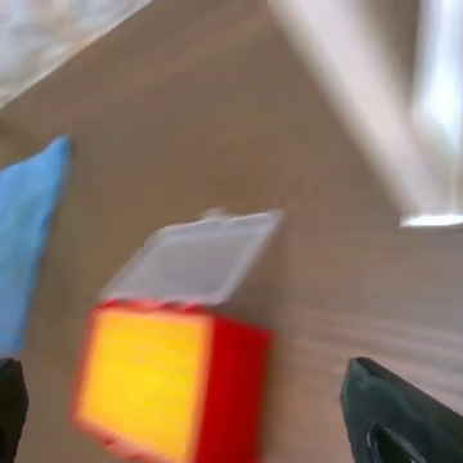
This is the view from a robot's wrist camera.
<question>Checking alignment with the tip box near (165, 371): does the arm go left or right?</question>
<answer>left</answer>
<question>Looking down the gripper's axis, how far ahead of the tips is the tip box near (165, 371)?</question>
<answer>107 mm</answer>
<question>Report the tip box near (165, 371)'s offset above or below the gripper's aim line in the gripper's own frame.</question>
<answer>114 mm down</answer>
